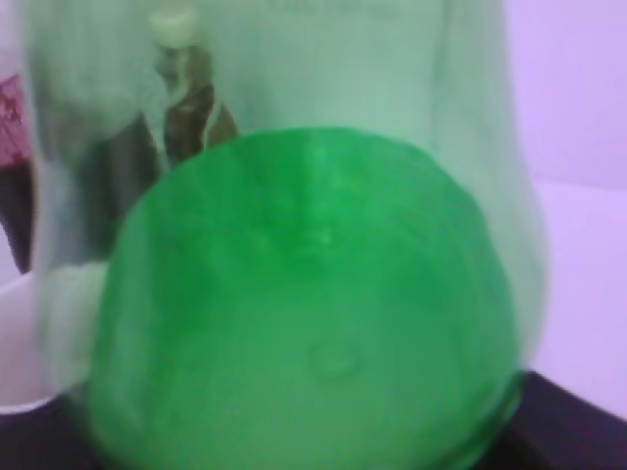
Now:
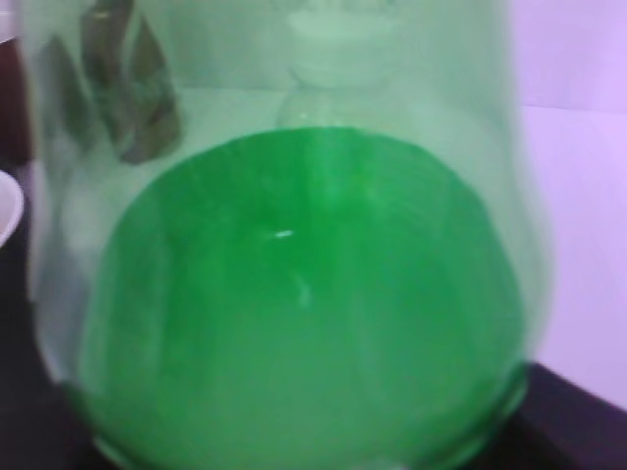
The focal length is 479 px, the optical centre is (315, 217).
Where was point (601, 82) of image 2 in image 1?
out of view
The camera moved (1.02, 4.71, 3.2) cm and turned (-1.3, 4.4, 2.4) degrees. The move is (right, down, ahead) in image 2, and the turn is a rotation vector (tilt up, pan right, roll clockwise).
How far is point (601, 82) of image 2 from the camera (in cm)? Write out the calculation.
In image 1: out of view, so can't triangulate
Depth by eye ≈ 29.9 cm
